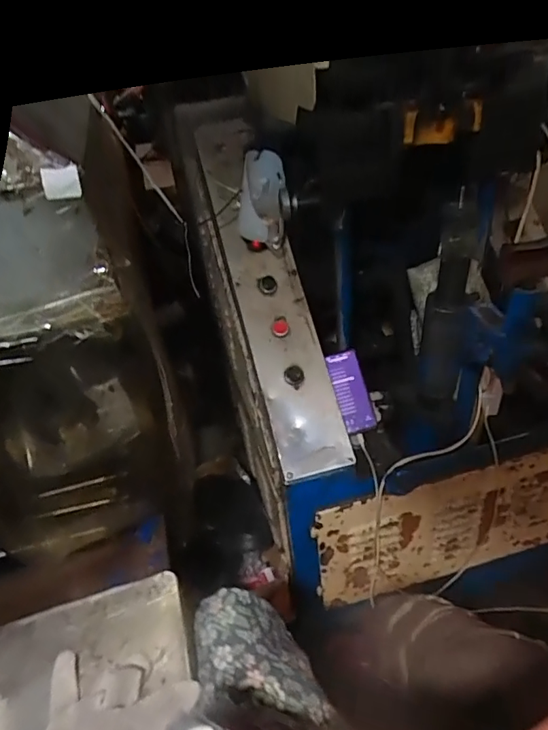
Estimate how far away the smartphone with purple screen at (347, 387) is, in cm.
95.8
